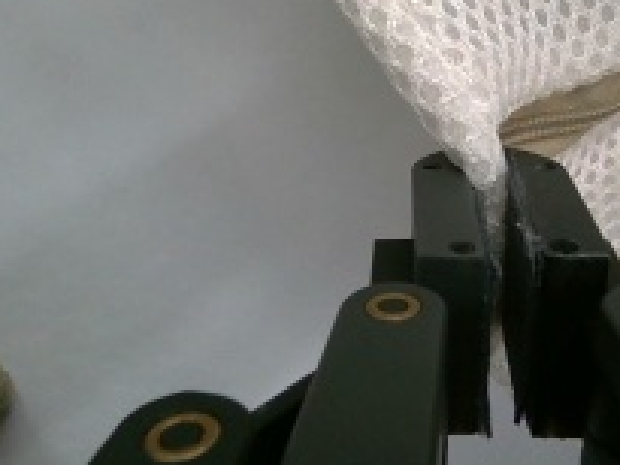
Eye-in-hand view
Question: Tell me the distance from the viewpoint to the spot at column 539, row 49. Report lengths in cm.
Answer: 12.5 cm

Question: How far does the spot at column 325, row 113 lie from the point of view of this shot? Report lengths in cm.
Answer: 18.7 cm

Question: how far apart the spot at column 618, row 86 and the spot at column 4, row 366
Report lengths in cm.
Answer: 14.9 cm

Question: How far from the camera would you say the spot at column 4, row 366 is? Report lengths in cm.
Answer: 15.2 cm

